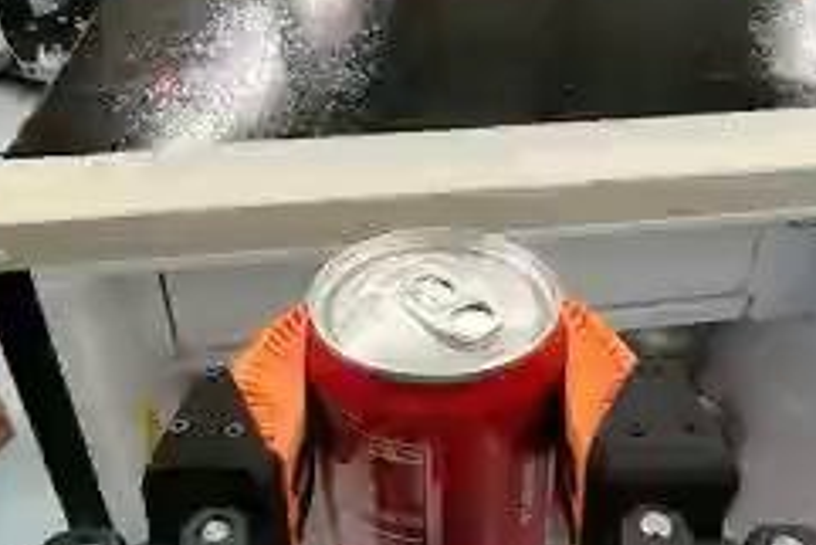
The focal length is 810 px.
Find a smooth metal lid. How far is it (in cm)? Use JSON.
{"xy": [438, 302], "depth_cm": 18.5}
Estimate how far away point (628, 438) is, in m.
0.143
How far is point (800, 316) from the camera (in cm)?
48.6
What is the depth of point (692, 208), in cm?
32.7
